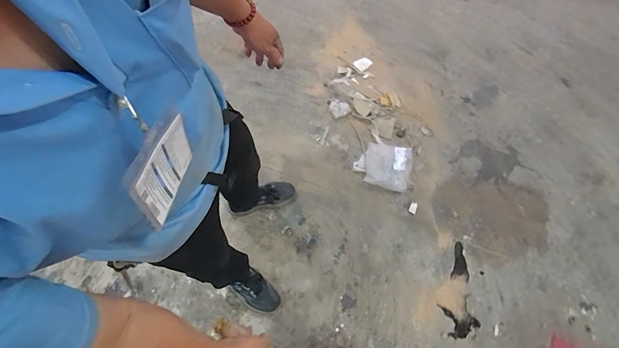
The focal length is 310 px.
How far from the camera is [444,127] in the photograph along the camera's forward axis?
4.704 ft

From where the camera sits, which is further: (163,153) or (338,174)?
(338,174)

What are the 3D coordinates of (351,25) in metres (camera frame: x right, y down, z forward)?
(0.235, -0.834, 1.751)

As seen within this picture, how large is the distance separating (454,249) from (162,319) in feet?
3.664

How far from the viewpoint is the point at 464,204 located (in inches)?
50.13

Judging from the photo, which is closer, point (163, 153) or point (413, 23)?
point (163, 153)

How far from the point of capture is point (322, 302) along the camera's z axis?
1.134 metres

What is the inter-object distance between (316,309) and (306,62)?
3.790 ft

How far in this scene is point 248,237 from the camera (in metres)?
1.249

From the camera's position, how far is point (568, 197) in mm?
1280

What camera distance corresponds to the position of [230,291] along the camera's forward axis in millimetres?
1175

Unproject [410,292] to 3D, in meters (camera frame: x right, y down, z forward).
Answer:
(0.367, 0.431, 1.138)

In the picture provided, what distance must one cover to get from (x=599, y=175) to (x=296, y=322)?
1.399 m

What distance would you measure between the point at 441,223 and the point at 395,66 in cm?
82.9

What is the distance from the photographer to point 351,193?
51.42 inches

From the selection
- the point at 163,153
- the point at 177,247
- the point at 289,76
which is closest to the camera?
the point at 163,153

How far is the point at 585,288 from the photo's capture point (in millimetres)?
1132

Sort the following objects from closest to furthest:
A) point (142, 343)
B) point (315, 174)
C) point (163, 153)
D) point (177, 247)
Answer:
point (163, 153) → point (142, 343) → point (177, 247) → point (315, 174)

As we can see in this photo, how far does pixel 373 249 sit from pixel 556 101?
117.7cm

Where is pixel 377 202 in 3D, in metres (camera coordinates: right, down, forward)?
(0.280, 0.119, 1.287)

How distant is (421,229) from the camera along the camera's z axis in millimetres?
1243

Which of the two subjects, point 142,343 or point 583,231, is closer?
point 142,343

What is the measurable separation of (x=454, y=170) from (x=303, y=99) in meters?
0.768
